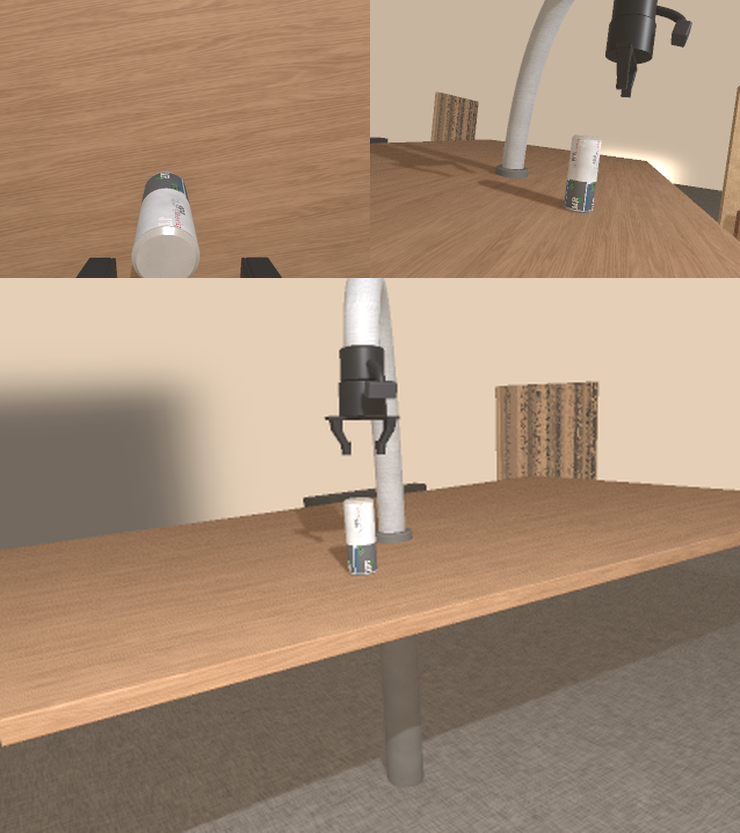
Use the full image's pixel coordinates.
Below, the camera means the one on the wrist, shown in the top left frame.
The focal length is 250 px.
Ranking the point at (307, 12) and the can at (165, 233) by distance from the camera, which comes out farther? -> point at (307, 12)
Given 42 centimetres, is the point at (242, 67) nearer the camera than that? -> Yes
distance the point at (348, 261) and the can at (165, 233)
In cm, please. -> 32.4
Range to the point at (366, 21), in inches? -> 11.7
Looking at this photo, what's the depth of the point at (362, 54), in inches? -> 12.0
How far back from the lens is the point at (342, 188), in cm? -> 33.8
